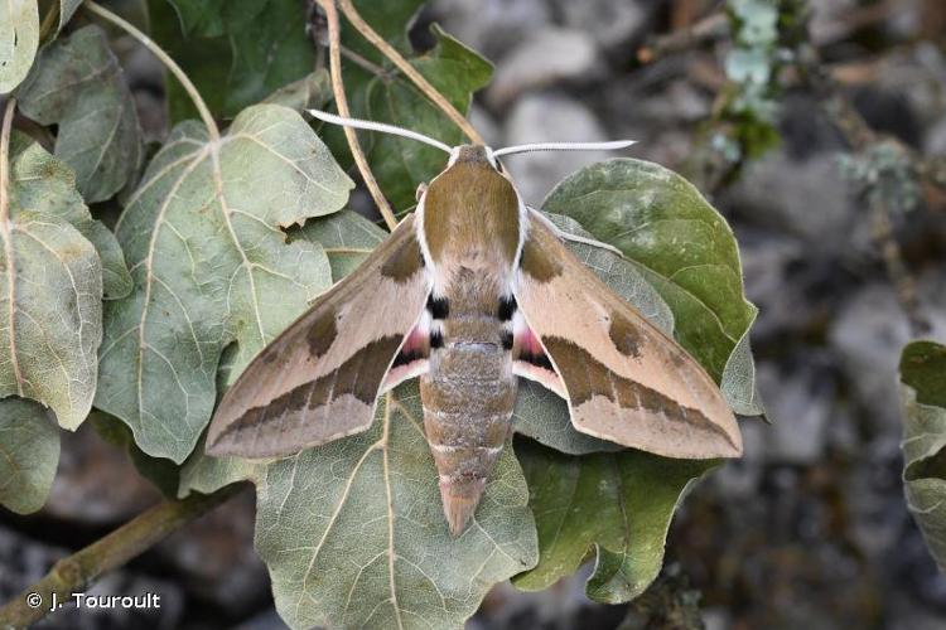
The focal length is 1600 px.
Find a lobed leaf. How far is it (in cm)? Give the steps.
Pixel: (696, 323)
Opposite edges: (590, 595), (677, 175)
Span in the image = √((677 - 590)² + (595 - 175)²) = 429 px
Physical span ≈ 4.8 cm
Distance from the camera = focal length · physical span / span in the image = 1600 · 4.8 / 429 = 17.9 cm
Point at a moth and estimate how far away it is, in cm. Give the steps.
Pixel: (472, 342)
Opposite edges: (268, 345), (699, 364)
Span in the image = √((699 - 268)² + (364 - 345)²) = 431 px
Physical span ≈ 4.6 cm
Distance from the camera = focal length · physical span / span in the image = 1600 · 4.6 / 431 = 17.1 cm
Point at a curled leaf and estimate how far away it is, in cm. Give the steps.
Pixel: (212, 269)
Opposite edges: (136, 442), (288, 110)
Span in the image = √((288 - 136)² + (442 - 110)²) = 365 px
Physical span ≈ 4.1 cm
Distance from the camera = focal length · physical span / span in the image = 1600 · 4.1 / 365 = 18.0 cm
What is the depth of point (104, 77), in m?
0.19
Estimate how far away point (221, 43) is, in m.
0.21
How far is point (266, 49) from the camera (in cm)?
20.4
